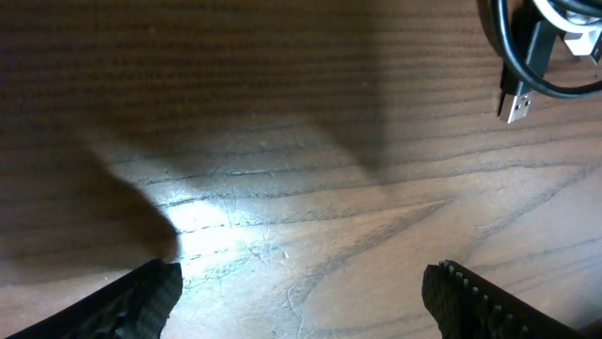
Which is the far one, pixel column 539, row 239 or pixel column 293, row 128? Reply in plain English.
Probably pixel column 539, row 239.
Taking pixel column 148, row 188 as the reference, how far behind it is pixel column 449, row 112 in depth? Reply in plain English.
Pixel column 449, row 112 is 0.030 m farther back.
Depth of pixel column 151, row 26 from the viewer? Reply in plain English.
Close to 0.073 m.
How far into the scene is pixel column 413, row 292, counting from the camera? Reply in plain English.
Roughly 0.160 m from the viewpoint.
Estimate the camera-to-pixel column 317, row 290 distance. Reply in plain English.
Approximately 0.133 m.
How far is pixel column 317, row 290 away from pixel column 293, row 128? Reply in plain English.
Straight line: 0.075 m.
